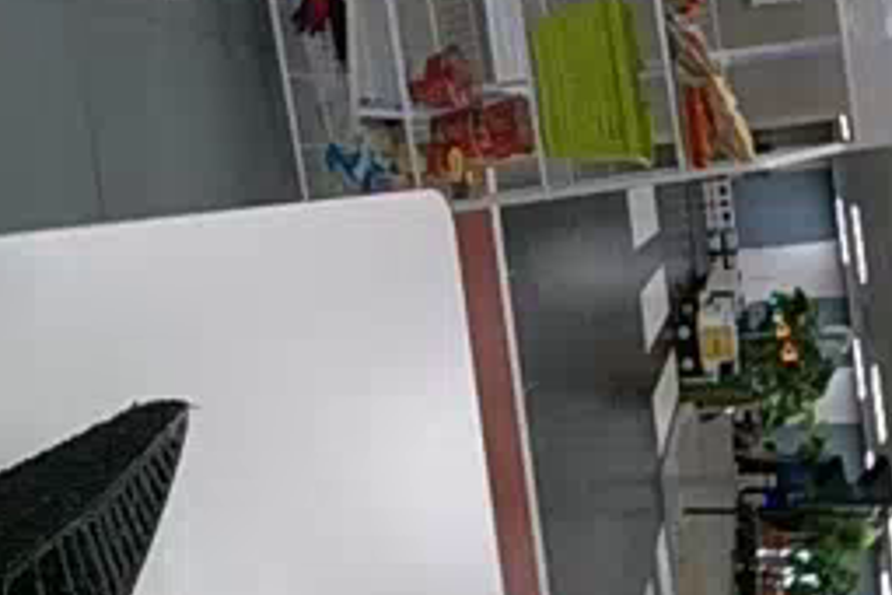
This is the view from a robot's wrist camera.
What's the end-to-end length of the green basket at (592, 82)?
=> about 1.1 ft
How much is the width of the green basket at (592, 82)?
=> about 0.7 ft
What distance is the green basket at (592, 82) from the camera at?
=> about 5.0 ft
